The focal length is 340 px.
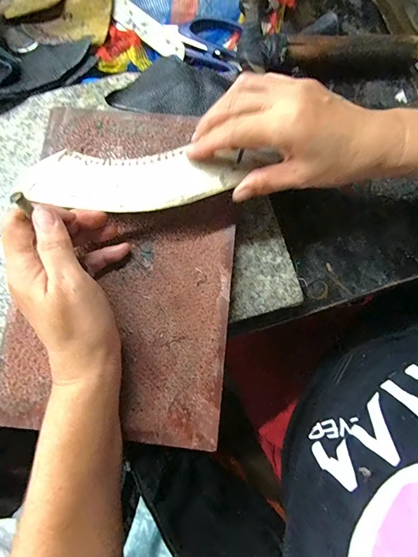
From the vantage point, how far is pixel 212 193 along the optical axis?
10.57 inches

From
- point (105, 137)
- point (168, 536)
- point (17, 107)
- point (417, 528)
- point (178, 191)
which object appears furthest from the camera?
point (168, 536)

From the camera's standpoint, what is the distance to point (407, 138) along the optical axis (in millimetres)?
234

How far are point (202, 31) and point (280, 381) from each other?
0.419 metres

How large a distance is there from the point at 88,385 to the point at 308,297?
0.663 feet

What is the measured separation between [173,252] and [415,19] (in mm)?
1626

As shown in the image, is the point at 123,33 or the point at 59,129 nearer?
the point at 59,129

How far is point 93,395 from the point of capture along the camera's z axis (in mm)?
227

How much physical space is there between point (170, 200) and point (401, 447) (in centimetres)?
24.5

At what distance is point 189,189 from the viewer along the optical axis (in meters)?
0.267

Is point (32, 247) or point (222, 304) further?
point (222, 304)

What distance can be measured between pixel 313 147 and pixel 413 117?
0.261 feet

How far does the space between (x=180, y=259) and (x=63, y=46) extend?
27.4cm

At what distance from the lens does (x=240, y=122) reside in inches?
9.35

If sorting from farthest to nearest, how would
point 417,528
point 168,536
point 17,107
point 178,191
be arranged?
point 168,536 → point 17,107 → point 178,191 → point 417,528

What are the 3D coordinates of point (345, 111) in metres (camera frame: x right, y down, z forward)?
(0.096, -0.118, 0.240)

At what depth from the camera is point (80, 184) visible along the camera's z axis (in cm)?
28.5

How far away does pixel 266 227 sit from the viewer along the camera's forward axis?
31.7 centimetres

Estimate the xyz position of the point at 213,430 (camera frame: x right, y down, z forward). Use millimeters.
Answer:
(4, 116, 267)

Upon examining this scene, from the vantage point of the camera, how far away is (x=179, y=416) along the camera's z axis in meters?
0.269

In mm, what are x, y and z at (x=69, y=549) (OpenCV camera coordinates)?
(-84, 163, 212)

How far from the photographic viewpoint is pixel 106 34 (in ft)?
1.176
